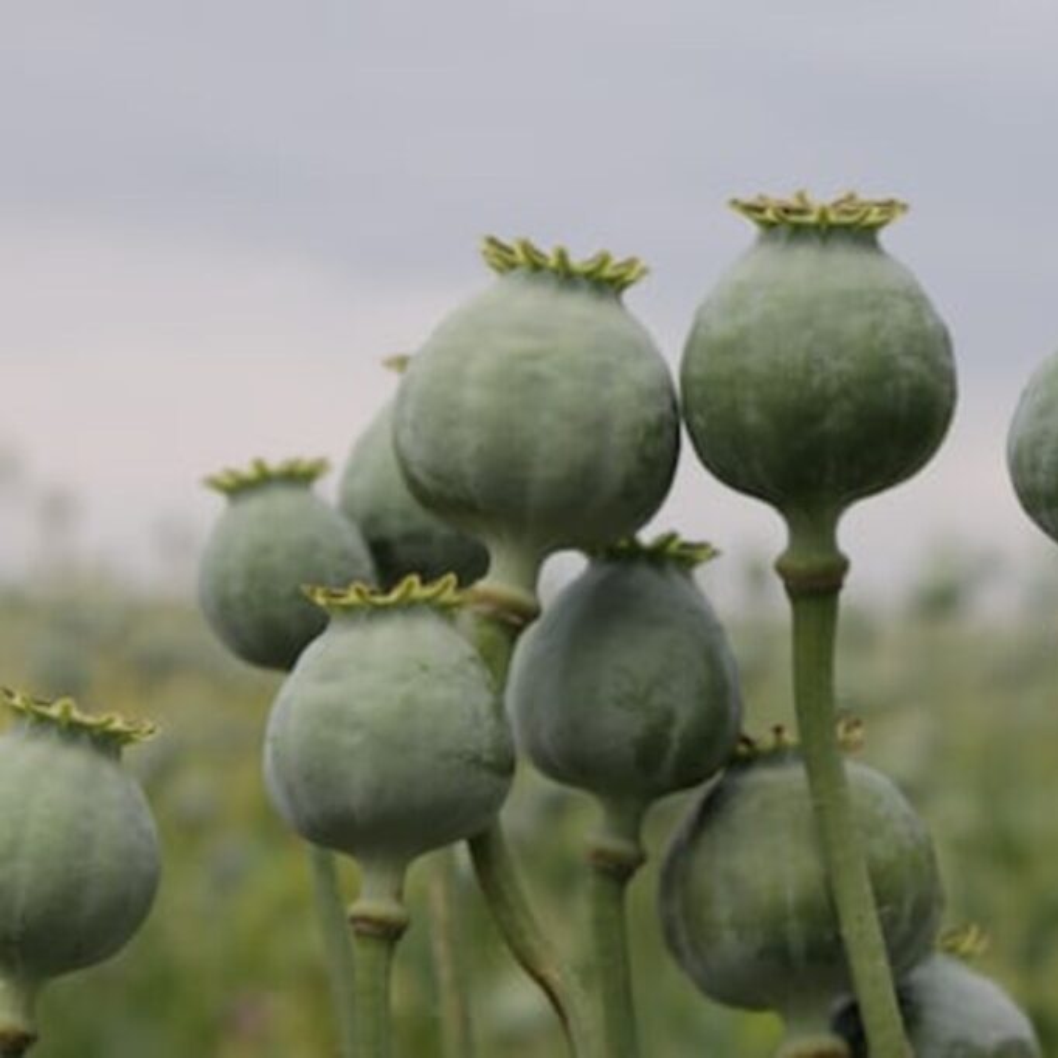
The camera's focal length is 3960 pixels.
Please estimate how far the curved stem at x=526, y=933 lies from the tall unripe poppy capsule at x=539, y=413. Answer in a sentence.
Measured point to point, the curved stem at x=526, y=933 and the tall unripe poppy capsule at x=539, y=413 are 81mm apart.
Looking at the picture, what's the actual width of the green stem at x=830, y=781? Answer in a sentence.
The real width of the green stem at x=830, y=781 is roughly 6mm.
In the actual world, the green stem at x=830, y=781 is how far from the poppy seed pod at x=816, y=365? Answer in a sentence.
Measured in 3D, the distance from the green stem at x=830, y=781 to the poppy seed pod at x=816, y=365 is 64mm.
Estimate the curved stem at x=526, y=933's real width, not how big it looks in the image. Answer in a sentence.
Side to side, the width of the curved stem at x=526, y=933 is about 6mm.
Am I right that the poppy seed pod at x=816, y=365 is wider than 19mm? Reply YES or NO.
YES.
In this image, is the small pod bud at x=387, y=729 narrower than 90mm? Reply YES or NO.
YES.
